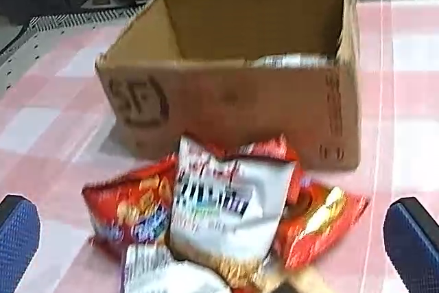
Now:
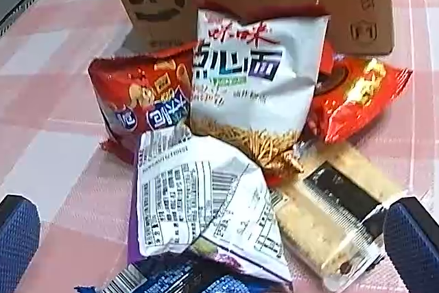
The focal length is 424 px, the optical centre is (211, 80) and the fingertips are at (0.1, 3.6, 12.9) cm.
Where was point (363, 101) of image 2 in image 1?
[322, 230]
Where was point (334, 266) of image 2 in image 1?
out of view
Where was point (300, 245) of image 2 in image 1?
out of view
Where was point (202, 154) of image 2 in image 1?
[179, 281]
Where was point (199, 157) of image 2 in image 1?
[177, 284]
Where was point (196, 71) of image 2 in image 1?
[176, 197]
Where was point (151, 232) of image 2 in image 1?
out of view
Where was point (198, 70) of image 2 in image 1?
[178, 197]
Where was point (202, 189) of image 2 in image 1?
out of view
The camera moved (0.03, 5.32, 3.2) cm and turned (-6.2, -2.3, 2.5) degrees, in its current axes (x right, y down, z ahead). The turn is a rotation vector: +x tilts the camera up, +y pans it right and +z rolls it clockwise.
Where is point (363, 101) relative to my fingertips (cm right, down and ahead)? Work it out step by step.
Same point in image 1: (322, 230)
Lens distortion: too large to triangulate
Estimated depth ≈ 23.2 cm
Right of the camera ≈ 8.7 cm
Down from the camera ≈ 1.2 cm
Offset = (right, down, depth) - fingertips = (8.7, 1.2, 23.2) - (0.1, 3.6, 12.9) = (8.6, -2.4, 10.3) cm
Between the fingers? no
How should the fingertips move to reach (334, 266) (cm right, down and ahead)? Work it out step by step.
Same point in image 1: out of view, so can't triangulate
Estimated depth ≈ 18.8 cm
Right of the camera ≈ 6.0 cm
Down from the camera ≈ 9.1 cm
Offset = (right, down, depth) - fingertips = (6.0, 9.1, 18.8) - (0.1, 3.6, 12.9) = (5.9, 5.5, 5.9) cm
Between the fingers? no
